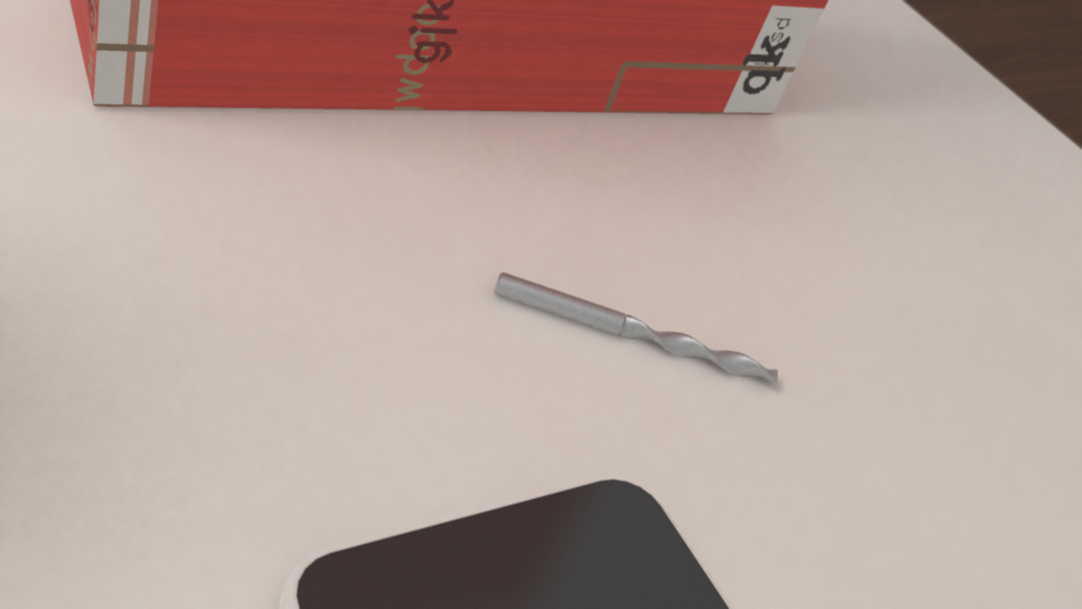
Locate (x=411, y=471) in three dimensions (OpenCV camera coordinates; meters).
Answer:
(-0.025, 0.032, 0.237)

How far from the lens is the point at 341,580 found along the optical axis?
205 mm

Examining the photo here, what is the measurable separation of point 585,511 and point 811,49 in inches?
9.32

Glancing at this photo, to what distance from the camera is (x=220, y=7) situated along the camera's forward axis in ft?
0.923

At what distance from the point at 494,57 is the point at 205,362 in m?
0.120

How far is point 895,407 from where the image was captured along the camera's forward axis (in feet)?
0.958

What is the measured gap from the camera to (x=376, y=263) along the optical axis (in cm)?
27.7

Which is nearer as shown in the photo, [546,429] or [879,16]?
[546,429]

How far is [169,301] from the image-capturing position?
0.824ft

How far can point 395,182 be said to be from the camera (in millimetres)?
300

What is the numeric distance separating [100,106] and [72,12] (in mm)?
39

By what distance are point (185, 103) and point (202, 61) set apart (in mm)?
12

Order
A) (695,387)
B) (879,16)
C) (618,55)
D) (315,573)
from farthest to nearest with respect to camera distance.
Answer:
1. (879,16)
2. (618,55)
3. (695,387)
4. (315,573)

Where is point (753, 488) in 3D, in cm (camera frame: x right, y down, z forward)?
(4.4, 3.8, 26.0)

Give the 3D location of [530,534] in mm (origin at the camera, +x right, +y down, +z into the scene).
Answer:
(-2, 41, 224)

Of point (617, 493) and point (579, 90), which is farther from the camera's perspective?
point (579, 90)

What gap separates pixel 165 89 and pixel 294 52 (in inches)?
1.22

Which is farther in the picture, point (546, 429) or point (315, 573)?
point (546, 429)

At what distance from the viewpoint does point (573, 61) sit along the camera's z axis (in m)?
0.331

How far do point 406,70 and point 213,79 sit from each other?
0.048 m

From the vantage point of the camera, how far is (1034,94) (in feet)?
7.503

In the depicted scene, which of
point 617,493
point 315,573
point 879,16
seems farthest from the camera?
point 879,16

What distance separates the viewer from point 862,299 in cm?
32.0
